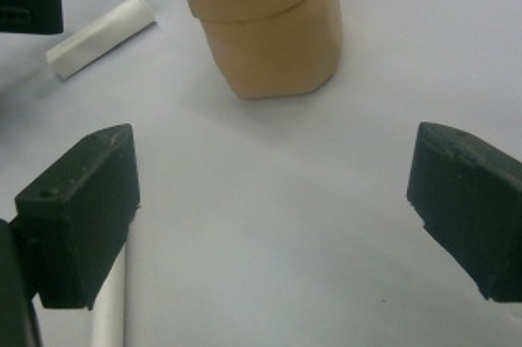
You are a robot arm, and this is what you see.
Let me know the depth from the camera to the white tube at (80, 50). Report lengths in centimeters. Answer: I'd estimate 28.0 centimeters.
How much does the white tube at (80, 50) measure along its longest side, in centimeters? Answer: Roughly 8.6 centimeters at its longest.
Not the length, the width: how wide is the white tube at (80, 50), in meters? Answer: Just about 0.023 meters.
